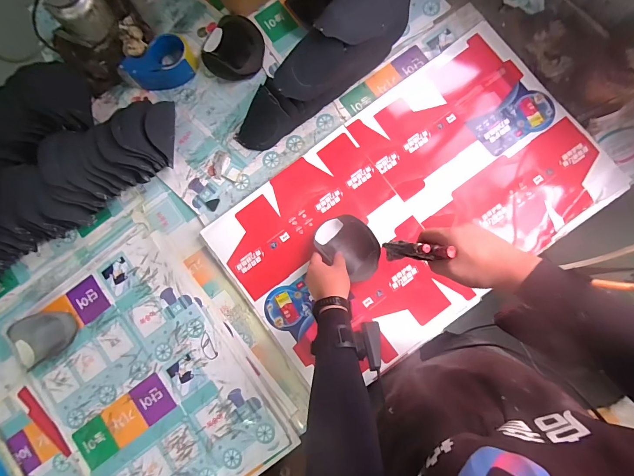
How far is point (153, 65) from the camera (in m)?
0.716
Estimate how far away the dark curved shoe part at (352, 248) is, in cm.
66.0
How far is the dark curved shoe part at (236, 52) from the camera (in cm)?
75.6
